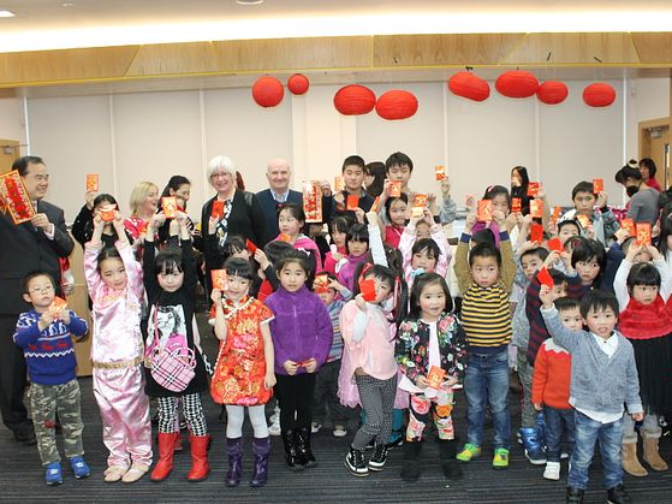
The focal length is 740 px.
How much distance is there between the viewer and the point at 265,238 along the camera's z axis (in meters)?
4.39

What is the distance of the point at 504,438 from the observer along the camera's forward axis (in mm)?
3665

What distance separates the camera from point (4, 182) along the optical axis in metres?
3.85

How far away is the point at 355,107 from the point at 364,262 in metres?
2.23

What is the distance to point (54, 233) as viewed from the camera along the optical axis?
162 inches

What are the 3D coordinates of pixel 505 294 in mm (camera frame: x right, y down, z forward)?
(839, 208, 3659)

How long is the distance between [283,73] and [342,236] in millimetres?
2778

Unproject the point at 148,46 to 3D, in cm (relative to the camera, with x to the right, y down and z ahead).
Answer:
(-157, -173, 622)

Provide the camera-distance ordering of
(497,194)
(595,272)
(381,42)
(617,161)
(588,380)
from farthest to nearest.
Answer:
1. (617,161)
2. (381,42)
3. (497,194)
4. (595,272)
5. (588,380)

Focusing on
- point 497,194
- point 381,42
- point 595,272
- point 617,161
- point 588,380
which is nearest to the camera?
point 588,380

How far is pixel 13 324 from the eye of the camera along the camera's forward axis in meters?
4.09

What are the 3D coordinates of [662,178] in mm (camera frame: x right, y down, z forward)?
(3724, -835, 8408)

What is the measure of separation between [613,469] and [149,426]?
7.16 ft

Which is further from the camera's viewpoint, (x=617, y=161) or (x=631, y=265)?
(x=617, y=161)

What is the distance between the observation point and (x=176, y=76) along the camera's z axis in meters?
6.27

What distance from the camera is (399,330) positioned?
3451 millimetres

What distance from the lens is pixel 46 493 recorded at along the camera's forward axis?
140 inches

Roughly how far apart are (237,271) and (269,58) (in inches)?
130

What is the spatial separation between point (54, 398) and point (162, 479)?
2.14ft

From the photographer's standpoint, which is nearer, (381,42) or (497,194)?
(497,194)

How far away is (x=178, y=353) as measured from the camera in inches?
138

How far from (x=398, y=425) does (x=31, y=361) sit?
5.99 ft

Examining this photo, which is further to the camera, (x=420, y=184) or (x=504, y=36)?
(x=420, y=184)
